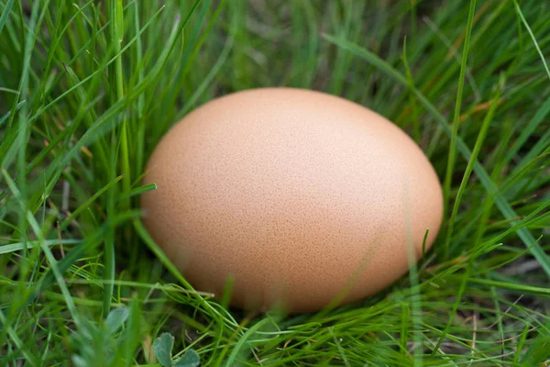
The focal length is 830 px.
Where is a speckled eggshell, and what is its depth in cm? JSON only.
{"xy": [290, 198], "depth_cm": 15.4}
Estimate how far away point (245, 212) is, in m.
0.154
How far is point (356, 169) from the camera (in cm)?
15.7
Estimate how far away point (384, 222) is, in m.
0.157
